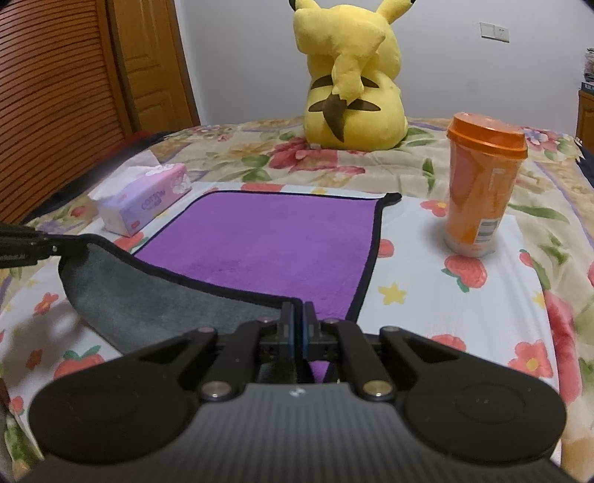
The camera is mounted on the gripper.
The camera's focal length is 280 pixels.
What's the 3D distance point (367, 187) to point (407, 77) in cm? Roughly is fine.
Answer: 125 centimetres
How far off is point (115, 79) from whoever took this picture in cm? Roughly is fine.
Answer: 70 centimetres
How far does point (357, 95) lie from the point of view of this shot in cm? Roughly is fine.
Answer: 49 centimetres
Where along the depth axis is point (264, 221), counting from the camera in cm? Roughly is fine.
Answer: 35 centimetres
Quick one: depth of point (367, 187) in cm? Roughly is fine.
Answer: 44 centimetres
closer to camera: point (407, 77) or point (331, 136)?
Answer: point (331, 136)
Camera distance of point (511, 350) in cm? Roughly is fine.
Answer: 16 centimetres
